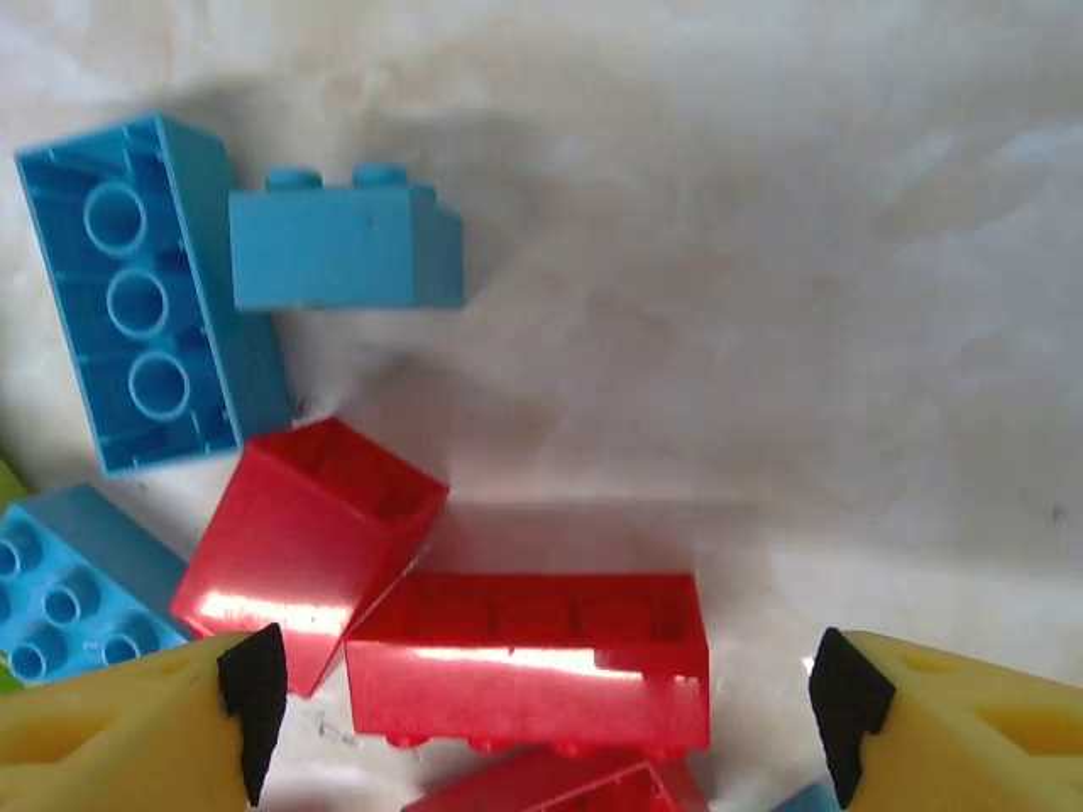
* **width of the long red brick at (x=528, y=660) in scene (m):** 0.034
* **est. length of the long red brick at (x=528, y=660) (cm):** 6.5
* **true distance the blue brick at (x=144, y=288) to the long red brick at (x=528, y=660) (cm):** 10.1
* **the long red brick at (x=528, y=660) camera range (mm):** 117
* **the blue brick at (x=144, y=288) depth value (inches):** 5.0
